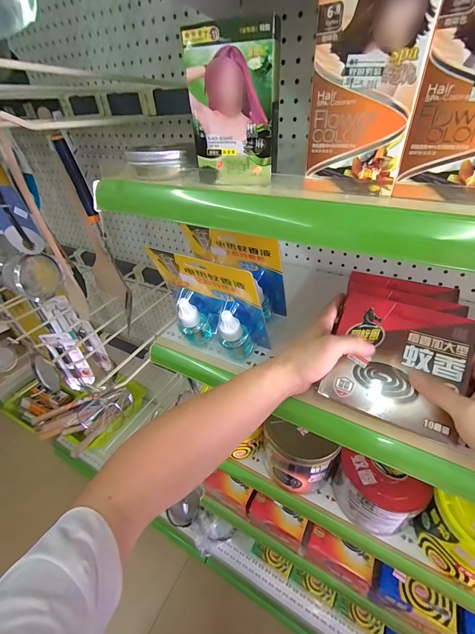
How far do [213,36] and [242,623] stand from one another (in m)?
1.462

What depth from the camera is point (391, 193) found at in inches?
8.09

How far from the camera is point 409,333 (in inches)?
13.00

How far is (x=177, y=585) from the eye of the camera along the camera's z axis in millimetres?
1074

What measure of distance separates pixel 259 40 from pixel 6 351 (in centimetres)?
121.8

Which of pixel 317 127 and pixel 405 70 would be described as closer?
pixel 405 70

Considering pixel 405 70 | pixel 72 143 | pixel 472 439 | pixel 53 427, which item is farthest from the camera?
pixel 53 427

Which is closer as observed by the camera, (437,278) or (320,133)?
(320,133)

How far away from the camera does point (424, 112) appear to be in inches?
6.92

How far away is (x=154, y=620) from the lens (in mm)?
1001

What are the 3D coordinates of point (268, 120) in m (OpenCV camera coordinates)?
(0.024, -0.154, 0.224)

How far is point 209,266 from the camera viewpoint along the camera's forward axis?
1.057 feet

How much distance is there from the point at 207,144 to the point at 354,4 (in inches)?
5.07

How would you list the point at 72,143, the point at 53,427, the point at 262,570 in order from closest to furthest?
the point at 72,143, the point at 262,570, the point at 53,427

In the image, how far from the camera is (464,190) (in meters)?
0.185

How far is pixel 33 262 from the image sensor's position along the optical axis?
66.3 cm

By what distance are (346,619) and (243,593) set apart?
0.365 m

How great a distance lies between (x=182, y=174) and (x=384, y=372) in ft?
1.007

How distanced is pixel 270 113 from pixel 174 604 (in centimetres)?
146.9

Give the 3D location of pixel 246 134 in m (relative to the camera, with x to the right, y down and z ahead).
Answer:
(0.007, -0.150, 0.235)

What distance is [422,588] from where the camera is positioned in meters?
0.575

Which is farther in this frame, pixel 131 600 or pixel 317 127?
pixel 131 600

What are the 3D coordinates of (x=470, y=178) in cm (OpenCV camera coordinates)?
(14.7, -8.8, 18.0)
